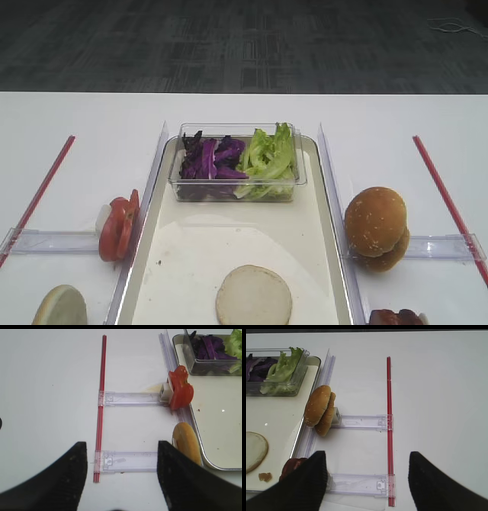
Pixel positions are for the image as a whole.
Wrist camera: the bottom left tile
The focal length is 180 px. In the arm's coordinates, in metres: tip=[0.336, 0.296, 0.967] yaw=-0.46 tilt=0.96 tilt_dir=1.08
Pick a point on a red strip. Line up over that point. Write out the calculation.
Red strip: at (100, 422)
Spot straight below the gripper: (115, 502)
Gap right in the picture ≈ -0.033 m
Gap up in the picture ≈ 0.146 m
Picture right, in the arm's axes = (cos(yaw), sin(yaw)) = (cos(-0.46), sin(-0.46)) = (0.896, -0.444)
Picture up, in the arm's axes = (-sin(yaw), cos(yaw)) = (0.444, 0.896)
Move = gap right × picture right + gap up × picture up = -0.033 × (0.896, -0.444) + 0.146 × (0.444, 0.896) = (0.035, 0.145) m
New position = tip + move = (0.336, 0.296) + (0.035, 0.145) = (0.371, 0.441) m
Length of the move = √(0.035² + 0.145²) = 0.149 m
Lined up before moving (within 0.02 m)? 0.149 ≥ 0.02, so no
